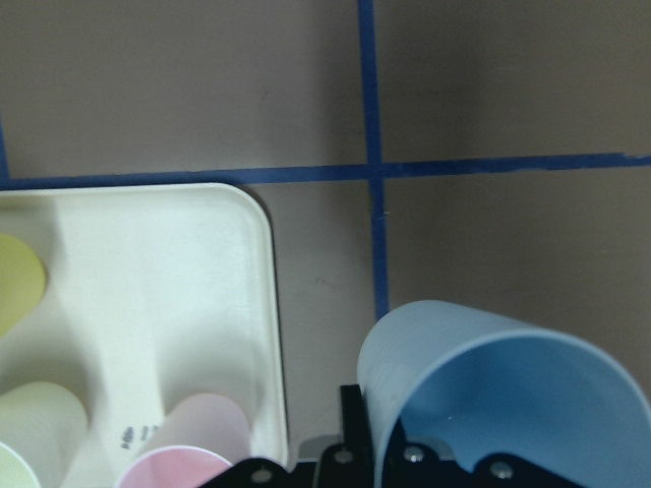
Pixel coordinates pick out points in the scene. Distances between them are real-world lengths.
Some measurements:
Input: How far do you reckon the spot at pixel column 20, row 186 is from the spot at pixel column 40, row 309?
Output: 7.9 centimetres.
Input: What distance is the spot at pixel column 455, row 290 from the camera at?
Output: 31.9 centimetres.
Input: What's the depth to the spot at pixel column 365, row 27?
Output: 28.6 centimetres.
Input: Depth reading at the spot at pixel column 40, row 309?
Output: 30.4 centimetres.
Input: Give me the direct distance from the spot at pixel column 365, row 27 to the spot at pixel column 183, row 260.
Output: 18.4 centimetres.
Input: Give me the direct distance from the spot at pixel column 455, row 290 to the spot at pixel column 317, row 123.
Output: 14.3 centimetres.
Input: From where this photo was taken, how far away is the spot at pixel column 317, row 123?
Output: 29.5 centimetres.
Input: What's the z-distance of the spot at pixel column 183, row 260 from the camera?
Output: 30.3 centimetres.
